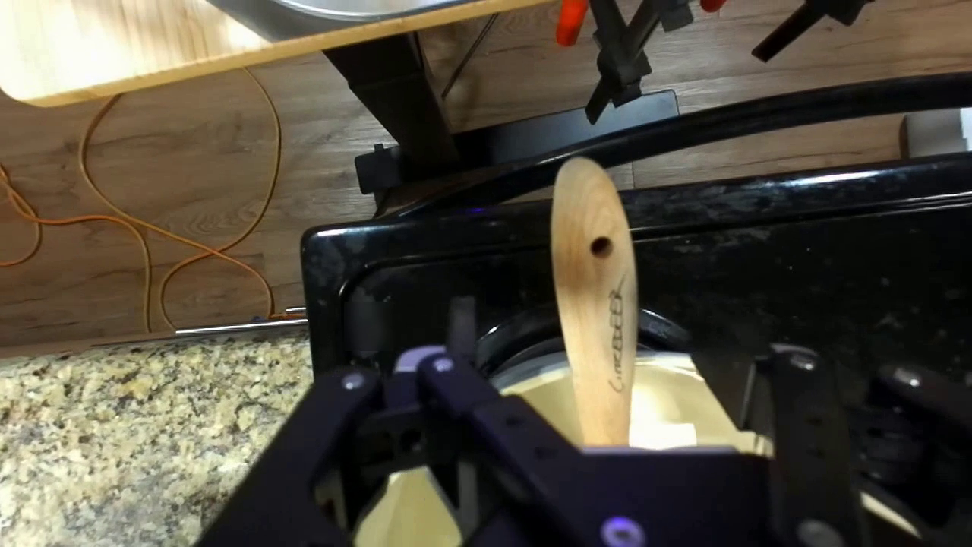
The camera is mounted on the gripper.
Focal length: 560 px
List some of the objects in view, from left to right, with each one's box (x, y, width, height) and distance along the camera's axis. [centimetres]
orange cable: [0, 165, 151, 167], 122.8 cm
black stove: [301, 154, 671, 225], 30.6 cm

